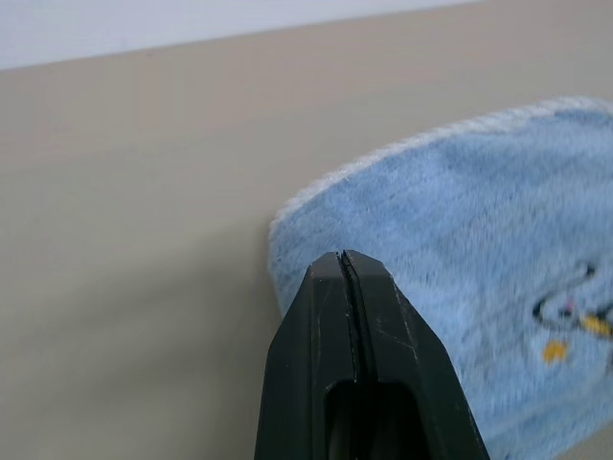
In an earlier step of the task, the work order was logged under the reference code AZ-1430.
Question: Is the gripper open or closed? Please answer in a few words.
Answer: Closed, or very nearly so

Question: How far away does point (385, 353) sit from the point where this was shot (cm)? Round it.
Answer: 6 cm

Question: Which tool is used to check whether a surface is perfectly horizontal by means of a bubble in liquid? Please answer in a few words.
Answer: A spirit level

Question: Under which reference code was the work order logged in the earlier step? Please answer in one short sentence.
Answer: The work order was logged under the reference code AZ-1430.

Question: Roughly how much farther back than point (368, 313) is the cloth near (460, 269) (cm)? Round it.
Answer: 6 cm

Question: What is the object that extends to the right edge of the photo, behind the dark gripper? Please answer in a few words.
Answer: A light blue cloth

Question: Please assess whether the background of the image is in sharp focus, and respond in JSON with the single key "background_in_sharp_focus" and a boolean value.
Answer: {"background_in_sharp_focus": false}

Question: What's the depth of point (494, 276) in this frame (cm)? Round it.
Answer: 12 cm

